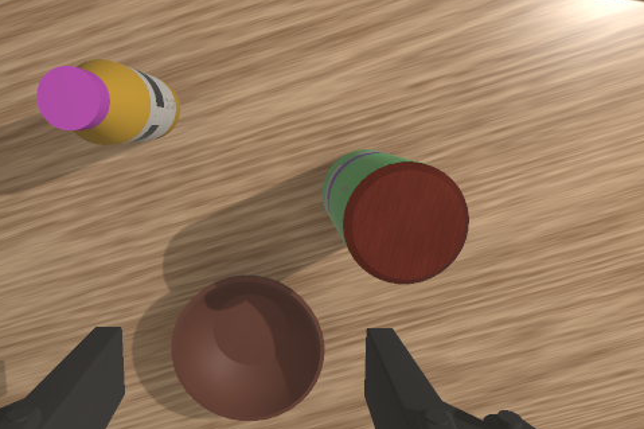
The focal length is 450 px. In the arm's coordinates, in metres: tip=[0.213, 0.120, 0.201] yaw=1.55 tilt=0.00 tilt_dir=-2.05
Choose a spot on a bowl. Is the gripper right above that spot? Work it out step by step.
Bowl: at (248, 348)
Where the gripper would land: (264, 219)
Error right in the picture ~ -0.013 m
Error up in the picture ~ -0.107 m
Picture right, in the arm's axes = (cos(yaw), sin(yaw)) = (cos(1.55), sin(1.55)) = (0.021, 1.000)
Picture up, in the arm's axes = (-sin(yaw), cos(yaw)) = (-1.000, 0.021)
Move = error right * picture right + error up * picture up = -0.013 * (0.021, 1.000) + (-0.107) * (-1.000, 0.021) = (0.107, -0.015) m
Goal = tip + move = (0.213, 0.120) + (0.107, -0.015) = (0.320, 0.105) m
Distance to move = sqrt(0.107**2 + (-0.015)**2) = 0.108 m
Lined up (within 0.02 m)? 0.108 >= 0.02, so no
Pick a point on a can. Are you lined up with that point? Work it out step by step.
Can: at (395, 215)
Where the gripper would land: (264, 219)
Error right in the picture ~ 0.071 m
Error up in the picture ~ 0.028 m
Picture right, in the arm's axes = (cos(yaw), sin(yaw)) = (cos(1.55), sin(1.55)) = (0.021, 1.000)
Picture up, in the arm's axes = (-sin(yaw), cos(yaw)) = (-1.000, 0.021)
Move = error right * picture right + error up * picture up = 0.071 * (0.021, 1.000) + 0.028 * (-1.000, 0.021) = (-0.027, 0.072) m
Goal = tip + move = (0.213, 0.120) + (-0.027, 0.072) = (0.186, 0.192) m
Distance to move = sqrt((-0.027)**2 + 0.072**2) = 0.077 m
Lined up (within 0.02 m)? 0.077 >= 0.02, so no
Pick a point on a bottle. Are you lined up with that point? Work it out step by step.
Bottle: at (108, 102)
Where the gripper would land: (264, 219)
Error right in the picture ~ -0.074 m
Error up in the picture ~ 0.084 m
Picture right, in the arm's axes = (cos(yaw), sin(yaw)) = (cos(1.55), sin(1.55)) = (0.021, 1.000)
Picture up, in the arm's axes = (-sin(yaw), cos(yaw)) = (-1.000, 0.021)
Move = error right * picture right + error up * picture up = -0.074 * (0.021, 1.000) + 0.084 * (-1.000, 0.021) = (-0.086, -0.072) m
Goal = tip + move = (0.213, 0.120) + (-0.086, -0.072) = (0.127, 0.048) m
Distance to move = sqrt((-0.086)**2 + (-0.072)**2) = 0.112 m
Lined up (within 0.02 m)? 0.112 >= 0.02, so no
